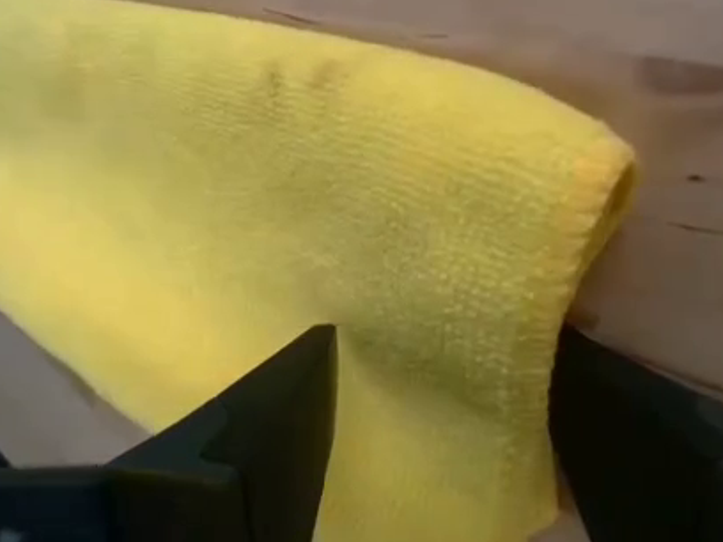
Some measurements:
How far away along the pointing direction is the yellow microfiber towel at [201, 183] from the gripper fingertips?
4.2 centimeters in the pointing direction.
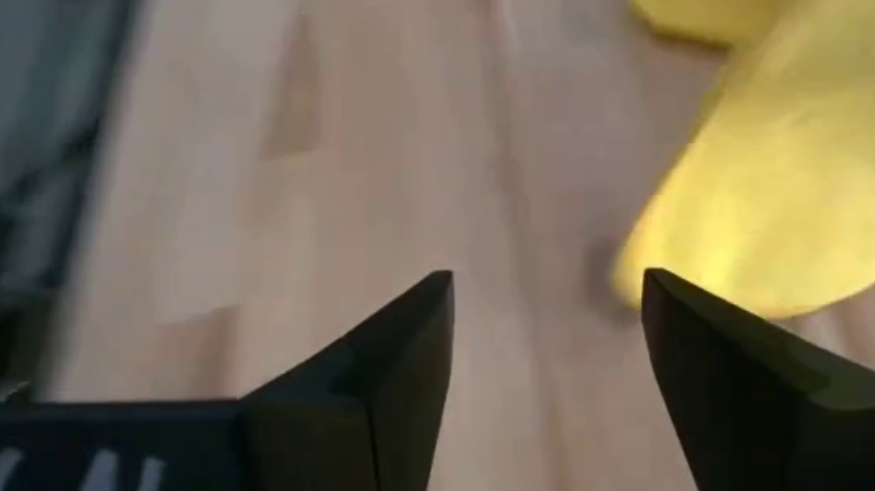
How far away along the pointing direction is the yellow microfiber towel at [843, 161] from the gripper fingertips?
5.1 centimeters in the pointing direction.
